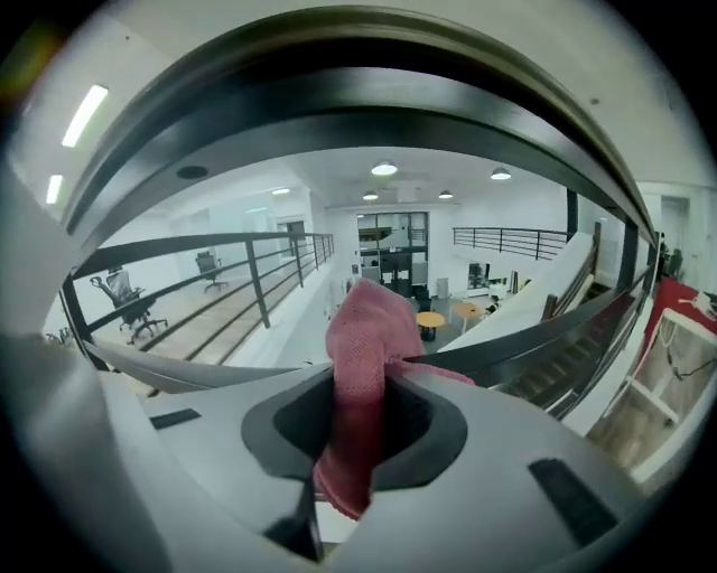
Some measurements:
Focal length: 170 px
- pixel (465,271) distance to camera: 8.71 metres
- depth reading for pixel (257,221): 4.41 metres
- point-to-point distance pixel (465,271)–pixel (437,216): 3.51 metres
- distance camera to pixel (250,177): 4.10 metres
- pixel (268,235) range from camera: 1.68 metres
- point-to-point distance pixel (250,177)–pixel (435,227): 8.26 metres
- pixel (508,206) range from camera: 4.51 metres
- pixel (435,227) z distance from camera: 8.11 metres
